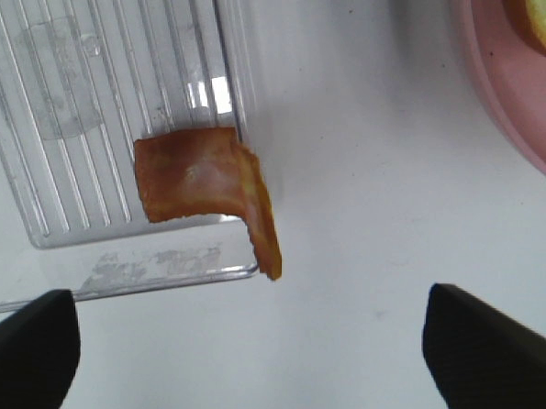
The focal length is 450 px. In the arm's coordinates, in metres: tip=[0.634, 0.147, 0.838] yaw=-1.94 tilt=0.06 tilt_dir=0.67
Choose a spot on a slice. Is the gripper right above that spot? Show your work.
Slice: at (194, 171)
Where the gripper would land: (253, 263)
Error right in the image ≈ -0.032 m
Error up in the image ≈ 0.011 m
Image right, in the arm's axes = (cos(yaw), sin(yaw)) = (cos(-1.94), sin(-1.94)) = (-0.361, -0.933)
Image up, in the arm's axes = (-sin(yaw), cos(yaw)) = (0.933, -0.361)
Move = error right · image right + error up · image up = -0.032 · (-0.361, -0.933) + 0.011 · (0.933, -0.361) = (0.022, 0.026) m
New position = tip + move = (0.634, 0.147) + (0.022, 0.026) = (0.656, 0.173) m
Length of the move = √(0.022² + 0.026²) = 0.034 m
Lined up (within 0.02 m)? 0.034 ≥ 0.02, so no
